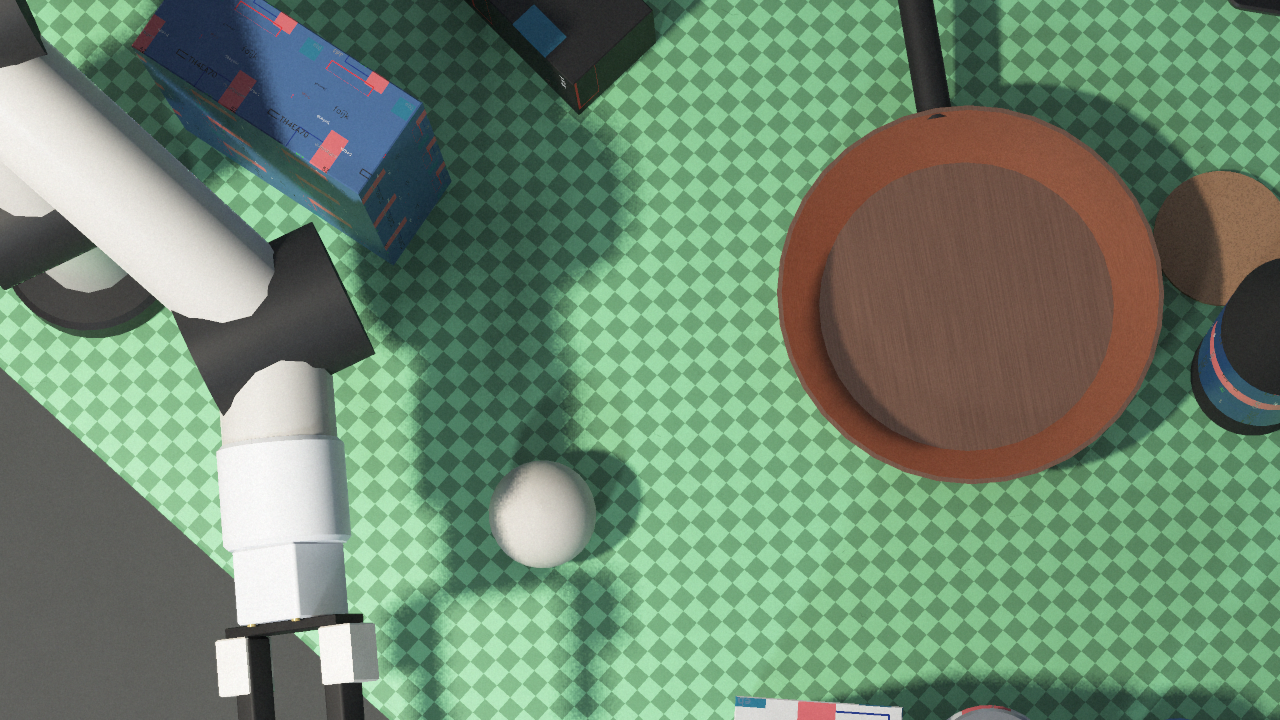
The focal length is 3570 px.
Measured across, the ball comes to 7 centimeters.
In this image, the depth of the pan is roughly 226 centimeters.
